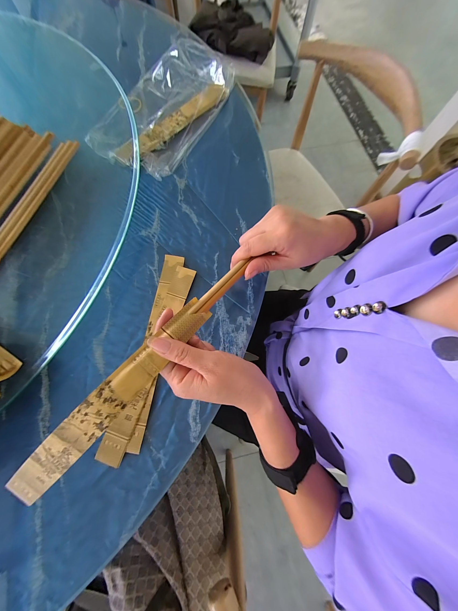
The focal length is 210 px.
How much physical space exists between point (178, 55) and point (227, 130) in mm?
153

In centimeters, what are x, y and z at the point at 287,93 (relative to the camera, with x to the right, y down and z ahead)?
(39.8, -145.0, 147.1)

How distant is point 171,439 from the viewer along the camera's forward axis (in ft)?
0.885

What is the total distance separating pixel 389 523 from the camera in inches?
6.57

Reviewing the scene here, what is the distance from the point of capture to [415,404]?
149 millimetres

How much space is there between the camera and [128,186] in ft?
1.219

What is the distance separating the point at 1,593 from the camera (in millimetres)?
222

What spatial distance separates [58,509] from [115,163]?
0.496 metres

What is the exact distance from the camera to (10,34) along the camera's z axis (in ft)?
1.541

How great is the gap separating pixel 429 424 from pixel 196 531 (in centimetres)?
49.5

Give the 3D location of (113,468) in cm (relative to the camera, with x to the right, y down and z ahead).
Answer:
(-13.8, 19.4, 25.7)

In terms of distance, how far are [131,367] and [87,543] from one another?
21.9cm

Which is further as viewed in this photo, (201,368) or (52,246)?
(52,246)

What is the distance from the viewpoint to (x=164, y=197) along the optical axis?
1.216 ft

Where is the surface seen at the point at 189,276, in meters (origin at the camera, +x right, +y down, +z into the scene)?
(-0.059, -0.044, 0.322)

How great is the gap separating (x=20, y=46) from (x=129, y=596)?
3.568ft

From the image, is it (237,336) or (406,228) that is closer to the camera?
(406,228)

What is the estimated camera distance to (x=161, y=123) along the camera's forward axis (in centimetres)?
39.4

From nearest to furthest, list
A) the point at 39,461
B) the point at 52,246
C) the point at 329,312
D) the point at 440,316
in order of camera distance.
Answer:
the point at 440,316 → the point at 39,461 → the point at 329,312 → the point at 52,246

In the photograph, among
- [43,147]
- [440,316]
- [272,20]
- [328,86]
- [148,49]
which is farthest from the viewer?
[328,86]

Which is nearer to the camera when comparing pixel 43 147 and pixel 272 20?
pixel 43 147

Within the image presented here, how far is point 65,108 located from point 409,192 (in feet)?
2.107

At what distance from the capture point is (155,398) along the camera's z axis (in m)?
0.280
